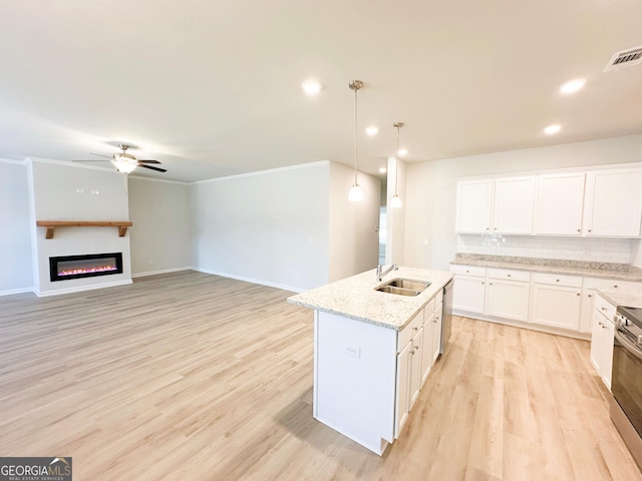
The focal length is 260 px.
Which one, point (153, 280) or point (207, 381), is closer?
point (207, 381)

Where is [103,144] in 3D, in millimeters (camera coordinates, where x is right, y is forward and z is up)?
(-3421, 4105, 1509)

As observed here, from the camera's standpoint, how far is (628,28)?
155cm

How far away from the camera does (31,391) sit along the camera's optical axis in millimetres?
2367

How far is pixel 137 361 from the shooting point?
290 centimetres

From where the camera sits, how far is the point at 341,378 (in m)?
1.91

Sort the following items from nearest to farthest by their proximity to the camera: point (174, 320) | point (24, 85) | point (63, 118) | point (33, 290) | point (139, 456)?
point (139, 456)
point (24, 85)
point (63, 118)
point (174, 320)
point (33, 290)

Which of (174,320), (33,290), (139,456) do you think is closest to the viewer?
(139,456)

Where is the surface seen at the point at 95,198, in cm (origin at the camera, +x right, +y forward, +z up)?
(-503, 582, 93)

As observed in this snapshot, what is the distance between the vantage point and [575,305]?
11.0ft

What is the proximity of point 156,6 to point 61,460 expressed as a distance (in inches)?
112

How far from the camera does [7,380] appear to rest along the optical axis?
2.52 metres

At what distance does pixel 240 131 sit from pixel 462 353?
3.94m

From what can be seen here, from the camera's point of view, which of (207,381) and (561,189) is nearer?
(207,381)

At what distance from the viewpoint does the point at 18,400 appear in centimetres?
225

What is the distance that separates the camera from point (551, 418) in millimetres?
2076

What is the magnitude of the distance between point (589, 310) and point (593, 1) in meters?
3.46

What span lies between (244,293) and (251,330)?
2.04m

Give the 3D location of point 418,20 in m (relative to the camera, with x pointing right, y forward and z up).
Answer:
(0.57, 1.52, 1.29)

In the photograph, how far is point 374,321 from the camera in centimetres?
164

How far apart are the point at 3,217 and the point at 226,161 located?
184 inches

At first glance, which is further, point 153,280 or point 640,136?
point 153,280

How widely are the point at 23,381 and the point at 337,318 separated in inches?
124
